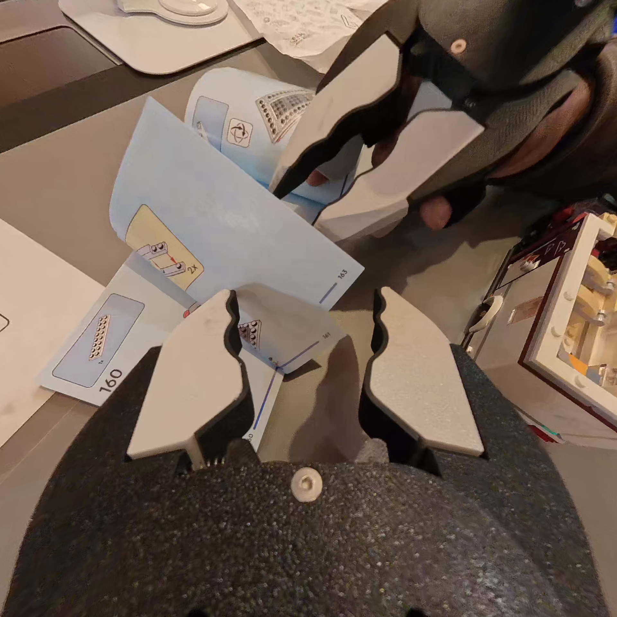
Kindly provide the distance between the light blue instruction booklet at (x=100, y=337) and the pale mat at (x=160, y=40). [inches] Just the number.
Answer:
12.4
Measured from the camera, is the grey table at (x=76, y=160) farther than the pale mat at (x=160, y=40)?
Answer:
No.
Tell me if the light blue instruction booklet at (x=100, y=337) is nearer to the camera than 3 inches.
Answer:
No.
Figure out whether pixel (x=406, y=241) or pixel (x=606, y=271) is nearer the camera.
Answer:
pixel (x=606, y=271)
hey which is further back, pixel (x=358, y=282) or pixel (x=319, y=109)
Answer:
pixel (x=358, y=282)
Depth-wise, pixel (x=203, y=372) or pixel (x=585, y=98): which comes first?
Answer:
pixel (x=203, y=372)
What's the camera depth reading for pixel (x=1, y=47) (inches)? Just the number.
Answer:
9.4
